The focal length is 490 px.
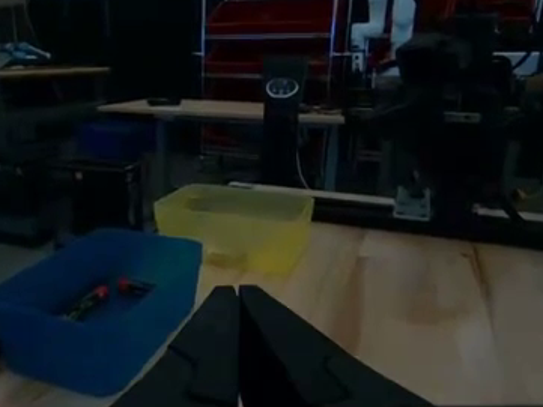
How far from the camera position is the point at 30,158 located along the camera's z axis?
2744 mm

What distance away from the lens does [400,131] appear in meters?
0.572

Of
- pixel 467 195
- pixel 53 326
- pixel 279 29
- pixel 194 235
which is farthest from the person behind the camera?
pixel 279 29

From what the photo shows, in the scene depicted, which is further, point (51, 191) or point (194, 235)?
point (51, 191)

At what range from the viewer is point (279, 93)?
6.026 ft

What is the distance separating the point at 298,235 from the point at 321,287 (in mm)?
77

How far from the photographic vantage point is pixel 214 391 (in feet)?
0.198

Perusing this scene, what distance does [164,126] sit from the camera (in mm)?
3415

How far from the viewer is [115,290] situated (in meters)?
0.504

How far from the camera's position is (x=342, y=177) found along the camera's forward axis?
11.571 feet

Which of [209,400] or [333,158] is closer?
[209,400]

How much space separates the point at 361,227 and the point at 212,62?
134.56 inches

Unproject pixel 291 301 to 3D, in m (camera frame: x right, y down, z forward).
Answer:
(0.019, 0.103, 0.521)

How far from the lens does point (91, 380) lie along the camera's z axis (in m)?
0.345

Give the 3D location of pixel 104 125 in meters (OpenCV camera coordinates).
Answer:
(-1.236, -0.582, 3.494)

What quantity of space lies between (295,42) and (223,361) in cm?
389.0

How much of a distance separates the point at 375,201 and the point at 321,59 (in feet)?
9.983

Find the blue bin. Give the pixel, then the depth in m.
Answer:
(104,296), 0.483 m
